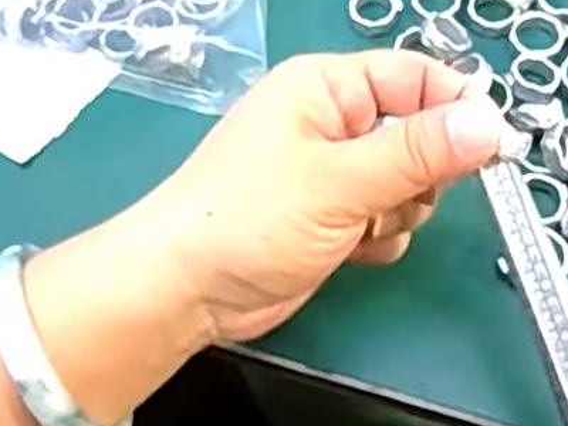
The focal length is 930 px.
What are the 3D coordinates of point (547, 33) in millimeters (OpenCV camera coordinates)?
(109, -74, 368)

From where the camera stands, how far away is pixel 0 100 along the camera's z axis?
0.388m

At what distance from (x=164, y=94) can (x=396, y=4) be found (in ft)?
0.340

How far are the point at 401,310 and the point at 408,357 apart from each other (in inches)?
0.67

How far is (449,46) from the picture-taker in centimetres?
35.9

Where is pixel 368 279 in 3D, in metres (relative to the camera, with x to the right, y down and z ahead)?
(0.031, 0.023, 0.340)

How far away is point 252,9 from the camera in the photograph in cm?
37.5

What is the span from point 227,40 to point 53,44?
0.255ft

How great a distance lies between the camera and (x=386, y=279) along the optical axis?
1.119 ft

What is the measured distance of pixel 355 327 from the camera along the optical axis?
34.0 cm

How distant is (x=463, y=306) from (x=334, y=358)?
5.1 cm

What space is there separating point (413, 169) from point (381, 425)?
0.777 meters

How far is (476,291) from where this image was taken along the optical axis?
34.3cm

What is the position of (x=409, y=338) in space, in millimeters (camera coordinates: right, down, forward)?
(47, 45, 343)

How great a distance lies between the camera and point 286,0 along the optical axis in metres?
0.380

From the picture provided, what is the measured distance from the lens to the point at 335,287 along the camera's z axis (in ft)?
1.110

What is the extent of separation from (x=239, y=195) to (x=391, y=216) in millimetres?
54

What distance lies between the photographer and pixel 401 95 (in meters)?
0.284
